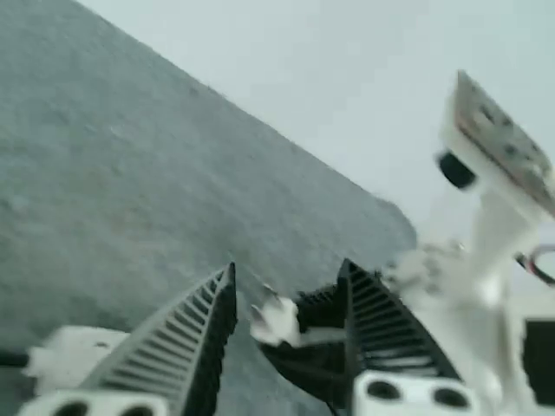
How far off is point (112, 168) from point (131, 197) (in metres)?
0.03

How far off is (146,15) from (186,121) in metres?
0.12

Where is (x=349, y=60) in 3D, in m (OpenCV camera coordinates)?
(0.095, -0.193, 0.505)

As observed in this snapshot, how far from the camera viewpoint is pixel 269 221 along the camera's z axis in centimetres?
40.1

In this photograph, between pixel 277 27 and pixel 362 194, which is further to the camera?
pixel 362 194

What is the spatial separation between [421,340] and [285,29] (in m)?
0.44

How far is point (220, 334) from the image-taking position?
105 millimetres

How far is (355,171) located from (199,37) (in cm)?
34.8

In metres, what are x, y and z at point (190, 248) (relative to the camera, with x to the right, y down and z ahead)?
(-0.064, 0.029, 0.293)

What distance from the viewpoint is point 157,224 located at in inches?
11.16

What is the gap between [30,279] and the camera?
19.6cm

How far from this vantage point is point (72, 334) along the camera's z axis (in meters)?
0.18

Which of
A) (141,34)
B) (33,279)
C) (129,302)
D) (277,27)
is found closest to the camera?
(33,279)

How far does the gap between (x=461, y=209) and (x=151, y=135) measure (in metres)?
0.60

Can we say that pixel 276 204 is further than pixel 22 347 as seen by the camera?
Yes

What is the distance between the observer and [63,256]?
0.710ft

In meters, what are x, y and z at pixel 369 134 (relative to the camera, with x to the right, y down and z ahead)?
(0.148, -0.117, 0.614)

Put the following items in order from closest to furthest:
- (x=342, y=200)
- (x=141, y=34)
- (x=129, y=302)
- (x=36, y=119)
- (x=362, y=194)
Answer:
1. (x=129, y=302)
2. (x=36, y=119)
3. (x=141, y=34)
4. (x=342, y=200)
5. (x=362, y=194)

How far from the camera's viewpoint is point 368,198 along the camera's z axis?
0.69 meters

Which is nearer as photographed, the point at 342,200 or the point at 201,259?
the point at 201,259

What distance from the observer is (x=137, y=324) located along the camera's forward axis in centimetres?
22.5

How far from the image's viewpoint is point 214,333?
0.326 feet

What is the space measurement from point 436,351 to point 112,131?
291 millimetres
